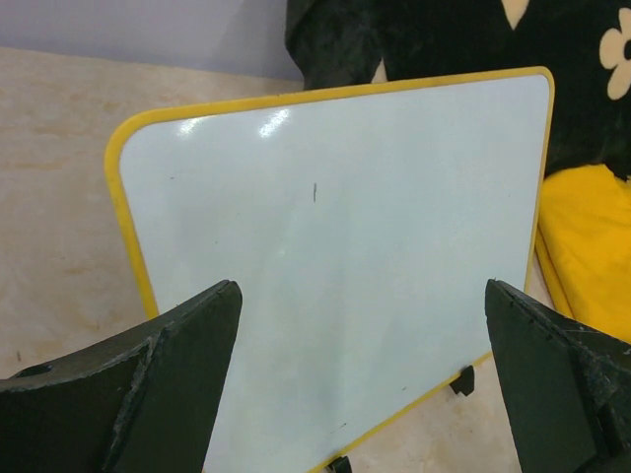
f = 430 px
Camera distance of the surface at (578,158)? Answer in cm. Digits only.

55.3

Which is farther out, the surface at (581,141) or the surface at (283,51)?

surface at (283,51)

How far are the surface at (581,141) and the surface at (386,42) from each other? Answer in cm. Digits only.

30.3

So how far away from us is the surface at (505,435) in this picture? Answer in cm. Digits only.

40.9

What's the camera's distance to the surface at (386,42)? Answer in cm. Digits only.

42.0

Check whether the distance from the camera to the surface at (95,62) exceeds 29 centimetres.

yes

In this picture, how far from the camera is the surface at (202,347)? Answer in cm. Digits only.

11.9

What is the true 3D distance from the surface at (578,158) to the surface at (283,51)? Answer in cm. Digits only.

44.0

